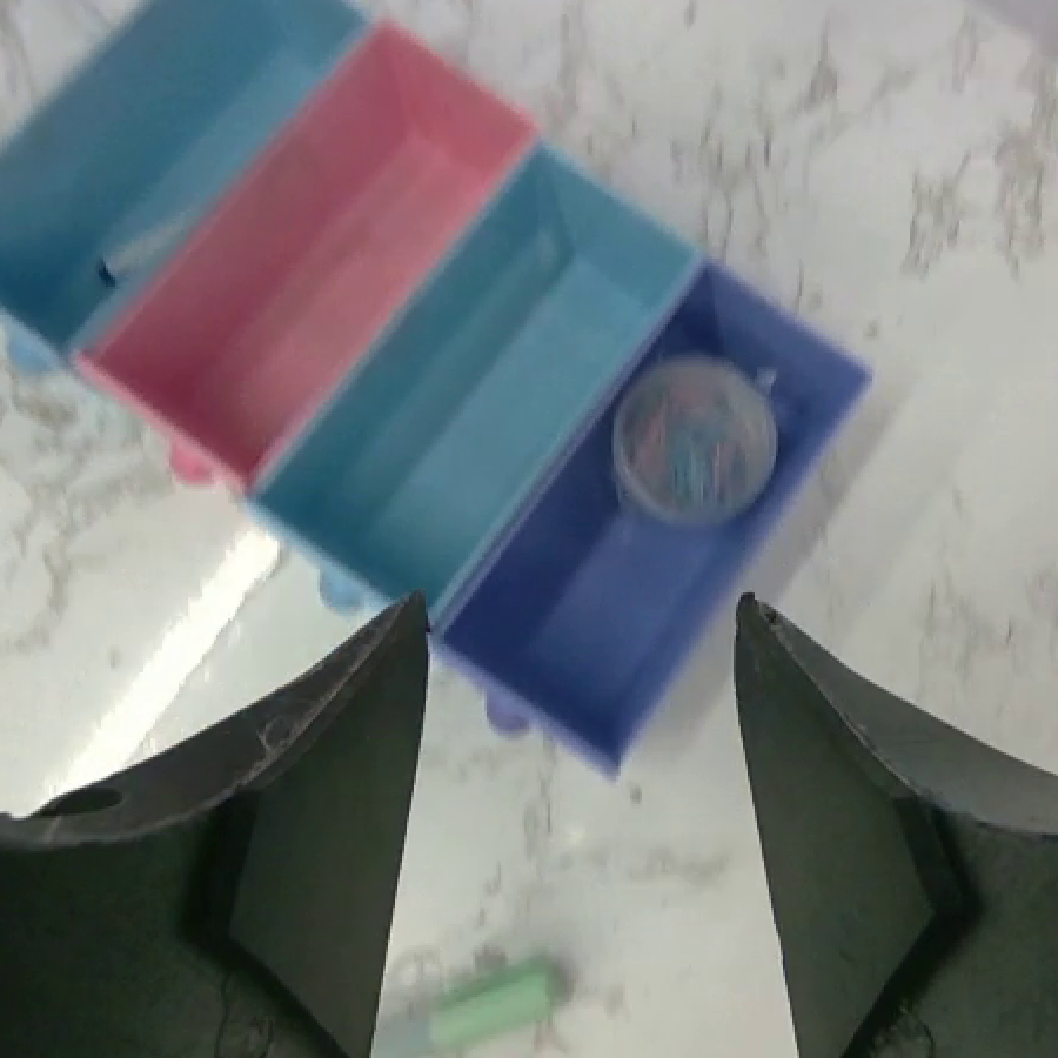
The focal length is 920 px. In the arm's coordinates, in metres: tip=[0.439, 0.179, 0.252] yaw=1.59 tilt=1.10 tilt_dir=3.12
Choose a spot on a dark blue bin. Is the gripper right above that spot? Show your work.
Dark blue bin: pixel (591, 617)
Where the gripper would land: (542, 678)
Offset right in the picture ≈ 0.019 m
Offset up in the picture ≈ 0.025 m
Picture right, in the arm's axes = (cos(yaw), sin(yaw)) = (cos(1.59), sin(1.59)) = (-0.019, 1.000)
Picture up, in the arm's axes = (-sin(yaw), cos(yaw)) = (-1.000, -0.019)
Move = offset right · picture right + offset up · picture up = 0.019 · (-0.019, 1.000) + 0.025 · (-1.000, -0.019) = (-0.025, 0.019) m
Target = tip + move = (0.439, 0.179) + (-0.025, 0.019) = (0.414, 0.198) m
Distance to move = √((-0.025)² + 0.019²) = 0.031 m
Lined up (within 0.02 m)? 0.031 ≥ 0.02, so no
